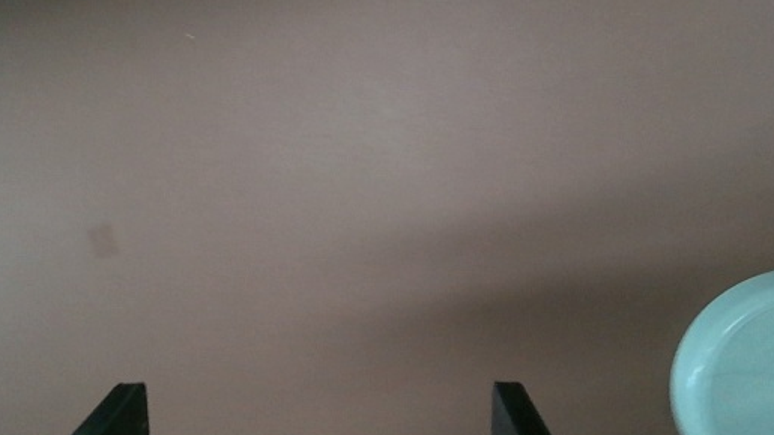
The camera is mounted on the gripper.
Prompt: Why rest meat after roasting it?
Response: Resting lets the juices settle back into the meat, so less runs out when it's cut.

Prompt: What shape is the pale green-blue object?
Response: Round, partly out of view

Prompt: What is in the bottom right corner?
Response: It looks like a pale green-blue plate or shallow dish, partly cut off by the edge of the picture.

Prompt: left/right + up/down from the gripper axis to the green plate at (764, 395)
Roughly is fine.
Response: Right by 30 cm and down by 12 cm

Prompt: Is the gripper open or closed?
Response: The gripper is open.

